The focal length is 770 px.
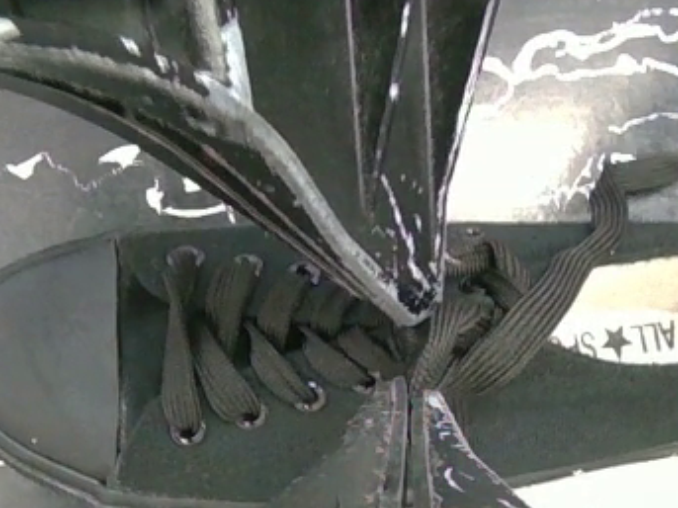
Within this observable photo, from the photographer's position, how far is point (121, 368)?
209 millimetres

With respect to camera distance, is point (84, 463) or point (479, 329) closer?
point (479, 329)

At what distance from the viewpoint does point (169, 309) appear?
0.694 ft

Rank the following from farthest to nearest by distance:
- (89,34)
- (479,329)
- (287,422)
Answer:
(287,422) → (479,329) → (89,34)

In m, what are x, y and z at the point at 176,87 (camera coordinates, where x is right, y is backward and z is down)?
(-0.020, -0.103, -0.021)

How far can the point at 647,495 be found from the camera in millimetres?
227

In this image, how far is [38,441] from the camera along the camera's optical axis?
0.690ft

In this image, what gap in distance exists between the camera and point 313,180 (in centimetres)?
13.8

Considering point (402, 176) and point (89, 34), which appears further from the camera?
point (402, 176)

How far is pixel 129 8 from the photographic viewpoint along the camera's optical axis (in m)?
0.106

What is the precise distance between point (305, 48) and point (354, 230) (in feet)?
0.115

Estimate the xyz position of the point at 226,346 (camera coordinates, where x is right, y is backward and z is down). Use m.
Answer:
(-0.029, -0.203, 0.024)

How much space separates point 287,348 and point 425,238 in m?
0.056

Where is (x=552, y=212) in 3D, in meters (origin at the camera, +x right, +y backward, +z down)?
(0.074, -0.261, -0.014)

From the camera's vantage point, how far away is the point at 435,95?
155 millimetres

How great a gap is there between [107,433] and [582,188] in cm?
17.1

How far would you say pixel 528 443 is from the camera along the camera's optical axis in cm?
20.0

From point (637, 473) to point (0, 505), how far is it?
0.197 meters

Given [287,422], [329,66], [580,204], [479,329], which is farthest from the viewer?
[580,204]

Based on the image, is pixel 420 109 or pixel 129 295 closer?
pixel 420 109

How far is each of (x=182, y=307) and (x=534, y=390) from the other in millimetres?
91

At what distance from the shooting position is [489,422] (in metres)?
0.194

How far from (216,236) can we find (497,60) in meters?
0.127
